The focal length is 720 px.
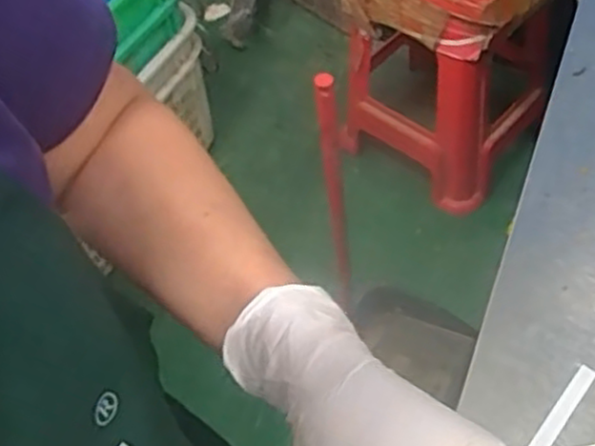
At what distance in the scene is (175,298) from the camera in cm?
34.7

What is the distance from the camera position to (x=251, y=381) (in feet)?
1.02

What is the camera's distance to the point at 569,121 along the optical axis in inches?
24.23

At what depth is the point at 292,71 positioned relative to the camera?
186.2 cm

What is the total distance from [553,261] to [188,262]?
1.023 feet

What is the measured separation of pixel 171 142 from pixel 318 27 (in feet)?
5.48

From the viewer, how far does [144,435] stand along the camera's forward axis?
30.9 centimetres

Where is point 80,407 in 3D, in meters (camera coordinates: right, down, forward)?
(-0.076, 0.067, 0.279)

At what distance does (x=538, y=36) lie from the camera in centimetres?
152.0

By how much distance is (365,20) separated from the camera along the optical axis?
1.38m

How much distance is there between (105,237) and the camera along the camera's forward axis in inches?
14.71

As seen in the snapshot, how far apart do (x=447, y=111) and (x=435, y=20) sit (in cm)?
21.4

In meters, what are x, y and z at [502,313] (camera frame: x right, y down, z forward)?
(0.150, 0.066, 0.510)

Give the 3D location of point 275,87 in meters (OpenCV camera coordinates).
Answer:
(-0.047, -0.345, 1.869)

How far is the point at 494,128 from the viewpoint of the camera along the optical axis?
1.46 meters

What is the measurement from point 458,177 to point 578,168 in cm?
94.5
